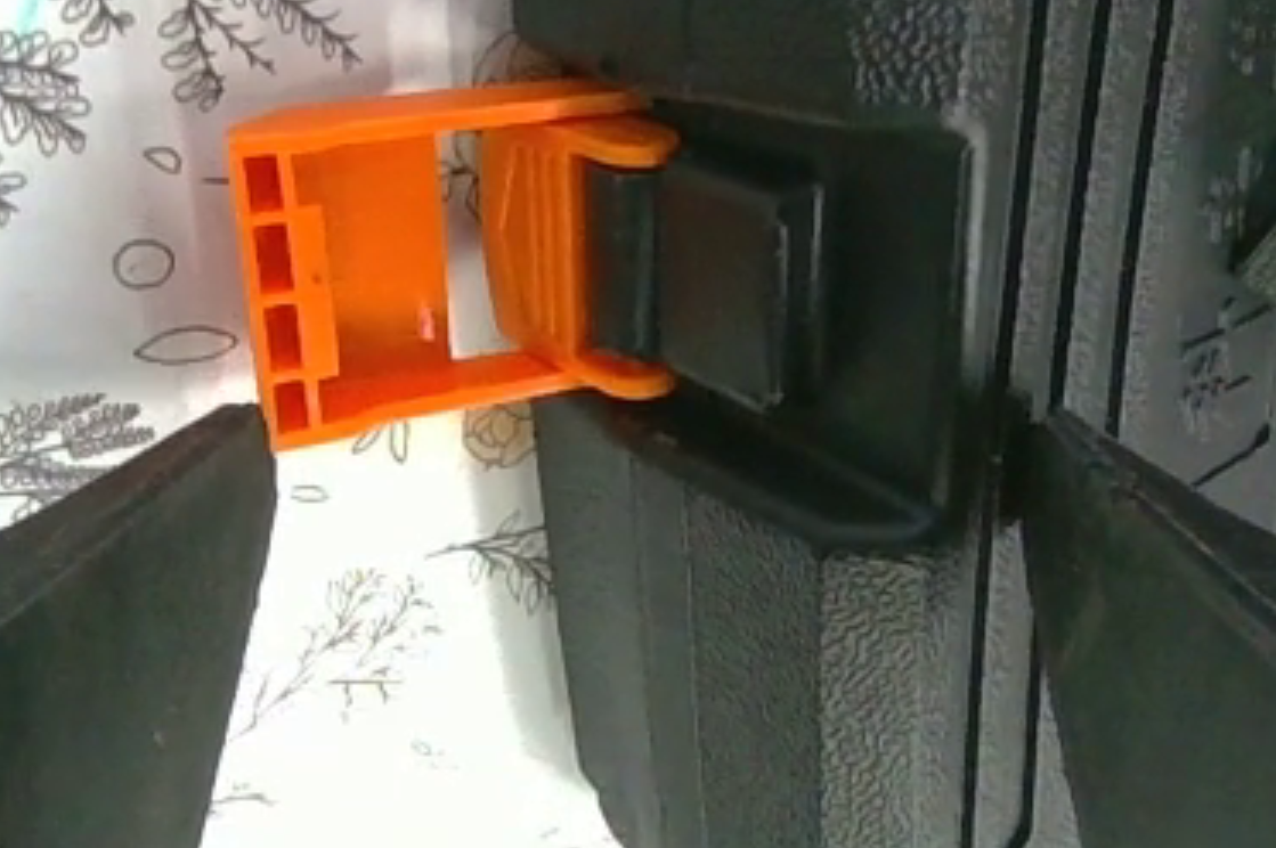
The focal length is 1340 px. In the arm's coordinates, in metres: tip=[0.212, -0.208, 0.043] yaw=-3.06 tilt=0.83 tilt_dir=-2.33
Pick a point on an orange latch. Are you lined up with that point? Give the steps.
Orange latch: pixel (336, 182)
Spot straight below the gripper: (631, 429)
Offset right in the picture ≈ -0.022 m
Offset up in the picture ≈ 0.028 m
Picture right, in the arm's axes = (cos(yaw), sin(yaw)) = (cos(-3.06), sin(-3.06)) = (-0.997, -0.082)
Picture up, in the arm's axes = (-sin(yaw), cos(yaw)) = (0.082, -0.997)
Move = offset right × picture right + offset up × picture up = -0.022 × (-0.997, -0.082) + 0.028 × (0.082, -0.997) = (0.024, -0.026) m
New position = tip + move = (0.212, -0.208) + (0.024, -0.026) = (0.236, -0.234) m
Length of the move = √(0.024² + (-0.026)²) = 0.035 m
Lined up (within 0.02 m)? 0.035 ≥ 0.02, so no
